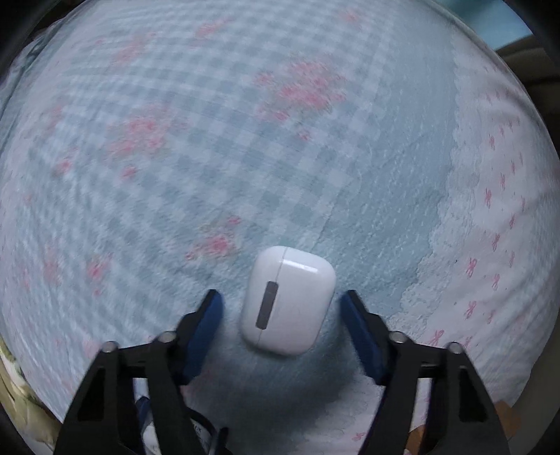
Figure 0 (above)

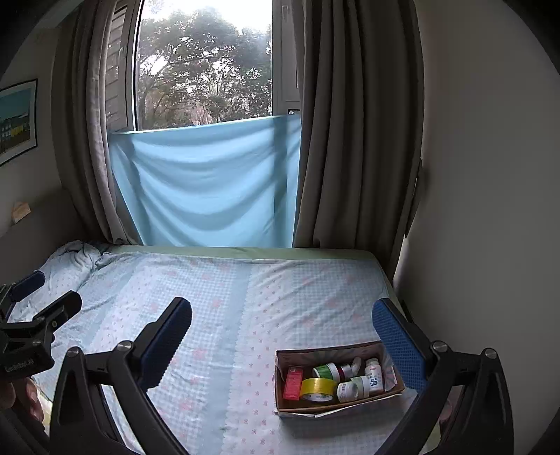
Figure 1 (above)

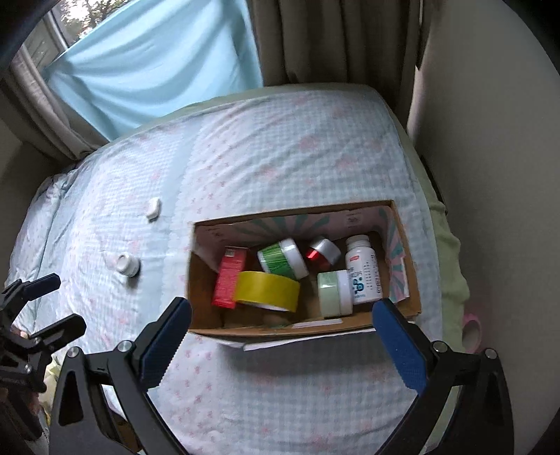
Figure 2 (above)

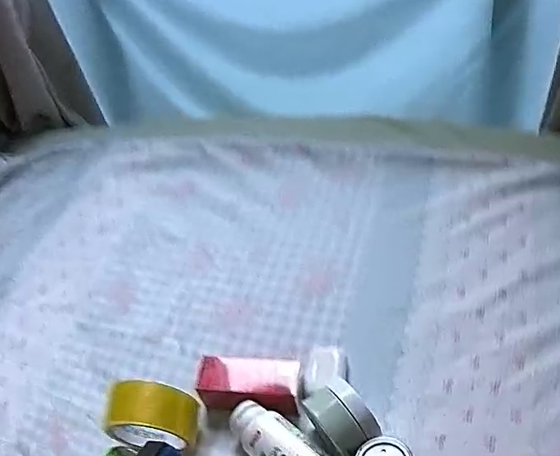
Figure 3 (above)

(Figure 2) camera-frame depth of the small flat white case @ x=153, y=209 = 454mm
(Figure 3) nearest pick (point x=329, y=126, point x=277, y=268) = point x=277, y=268
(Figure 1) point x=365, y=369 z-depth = 460mm
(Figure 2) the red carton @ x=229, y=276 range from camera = 329mm
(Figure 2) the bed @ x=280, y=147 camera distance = 472mm
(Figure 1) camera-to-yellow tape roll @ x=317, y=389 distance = 406mm
